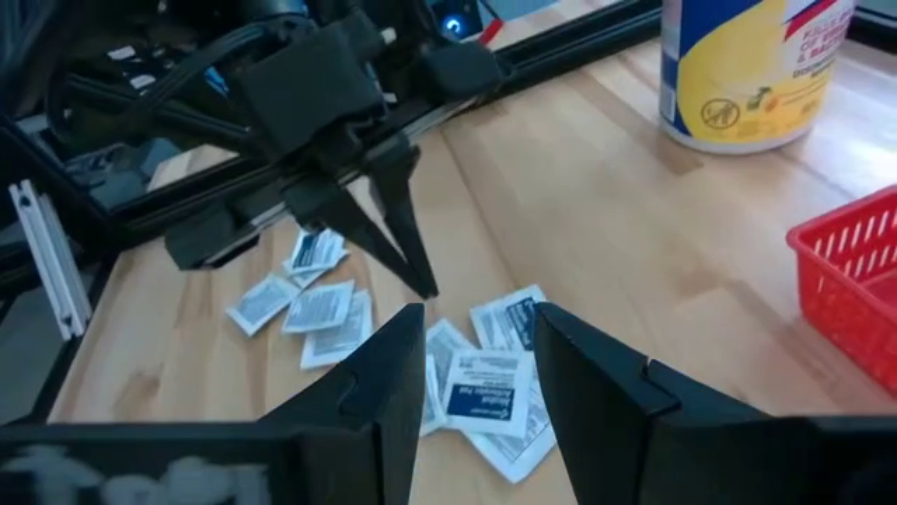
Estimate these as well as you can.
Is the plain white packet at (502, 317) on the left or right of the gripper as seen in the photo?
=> right
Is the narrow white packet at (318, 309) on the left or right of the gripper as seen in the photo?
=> left
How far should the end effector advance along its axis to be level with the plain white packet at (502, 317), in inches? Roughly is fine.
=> roughly 7 in
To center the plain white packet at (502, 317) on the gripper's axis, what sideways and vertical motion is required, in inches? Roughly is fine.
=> right: 1 in; down: 3 in
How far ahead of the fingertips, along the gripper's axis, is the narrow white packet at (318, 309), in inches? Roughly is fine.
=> roughly 8 in
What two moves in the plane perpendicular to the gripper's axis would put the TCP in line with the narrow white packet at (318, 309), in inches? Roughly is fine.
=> left: 4 in; down: 4 in
